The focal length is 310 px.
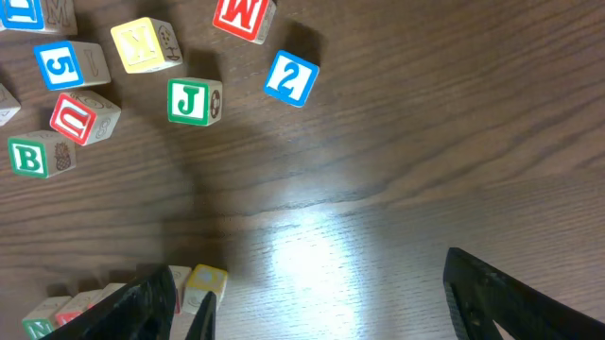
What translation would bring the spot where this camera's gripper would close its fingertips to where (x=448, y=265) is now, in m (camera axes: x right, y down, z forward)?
(0.046, -0.005, -0.002)

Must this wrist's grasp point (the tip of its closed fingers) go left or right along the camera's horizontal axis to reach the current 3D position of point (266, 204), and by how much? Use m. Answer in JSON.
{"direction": "left", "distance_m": 0.029}

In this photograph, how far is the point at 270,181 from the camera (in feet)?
0.857

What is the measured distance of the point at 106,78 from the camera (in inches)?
9.44

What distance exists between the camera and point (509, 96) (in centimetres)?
22.4

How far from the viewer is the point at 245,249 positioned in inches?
11.20

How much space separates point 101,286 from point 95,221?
7.6 cm

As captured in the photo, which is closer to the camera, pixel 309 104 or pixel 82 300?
pixel 309 104

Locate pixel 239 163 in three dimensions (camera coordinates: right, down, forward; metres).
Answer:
(-0.050, -0.004, 0.258)

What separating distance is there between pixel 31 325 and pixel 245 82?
1.031 feet

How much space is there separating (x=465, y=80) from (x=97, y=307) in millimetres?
247

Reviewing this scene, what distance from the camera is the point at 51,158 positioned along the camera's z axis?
0.800ft

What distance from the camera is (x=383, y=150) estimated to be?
24.4 centimetres

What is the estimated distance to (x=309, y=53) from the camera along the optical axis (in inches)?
8.92

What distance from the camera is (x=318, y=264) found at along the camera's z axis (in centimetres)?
28.3

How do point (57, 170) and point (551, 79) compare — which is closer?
point (551, 79)

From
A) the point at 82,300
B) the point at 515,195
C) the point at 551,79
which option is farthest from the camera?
the point at 82,300

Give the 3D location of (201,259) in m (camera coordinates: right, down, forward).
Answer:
(-0.093, 0.087, 0.292)

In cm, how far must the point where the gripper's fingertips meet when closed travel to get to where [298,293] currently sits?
21.8

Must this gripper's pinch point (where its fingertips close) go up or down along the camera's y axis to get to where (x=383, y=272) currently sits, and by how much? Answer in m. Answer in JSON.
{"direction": "down", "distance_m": 0.060}

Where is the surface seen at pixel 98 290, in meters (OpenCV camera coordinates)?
(-0.207, 0.126, 0.313)

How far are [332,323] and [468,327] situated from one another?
24.7cm

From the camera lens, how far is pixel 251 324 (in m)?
0.312

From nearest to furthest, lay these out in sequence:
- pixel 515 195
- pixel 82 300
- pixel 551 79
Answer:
pixel 551 79 → pixel 515 195 → pixel 82 300

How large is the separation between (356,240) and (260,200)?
0.092m

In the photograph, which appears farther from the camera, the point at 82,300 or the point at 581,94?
the point at 82,300

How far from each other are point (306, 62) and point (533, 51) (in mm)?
161
